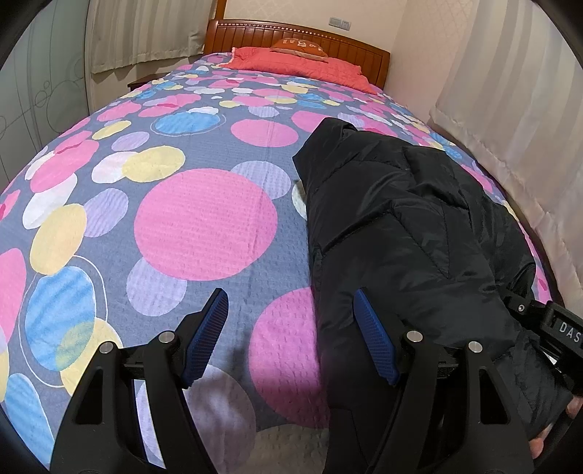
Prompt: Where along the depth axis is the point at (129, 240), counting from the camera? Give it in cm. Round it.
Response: 18cm

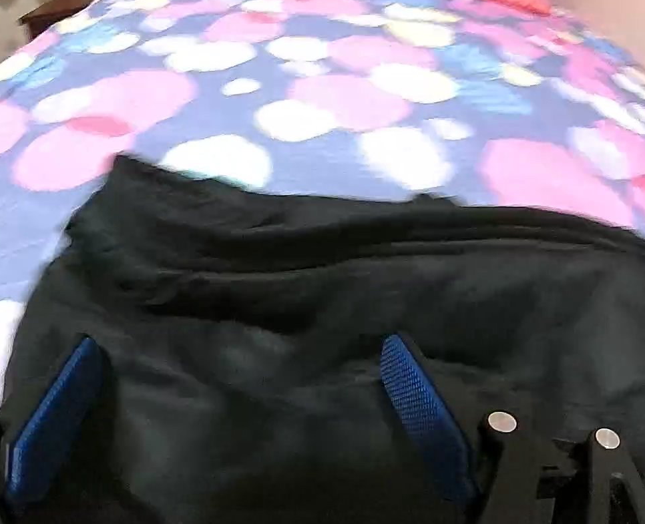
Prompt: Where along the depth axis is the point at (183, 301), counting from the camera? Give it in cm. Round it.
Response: 16cm

